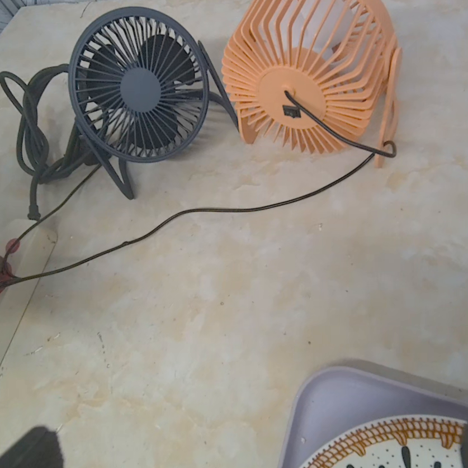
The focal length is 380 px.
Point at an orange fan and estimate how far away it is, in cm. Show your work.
Pixel: (314, 41)
Endpoints: (224, 54), (399, 61)
Size in pixels = sqrt((399 - 224)^2 + (61 - 54)^2) = 175 px
True size: about 14.3 cm
Distance = focal length * true size / size in pixels = 380 * 14.3 / 175 = 31.1 cm
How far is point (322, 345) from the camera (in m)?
0.282
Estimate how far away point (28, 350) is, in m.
0.363
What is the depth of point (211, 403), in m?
0.288
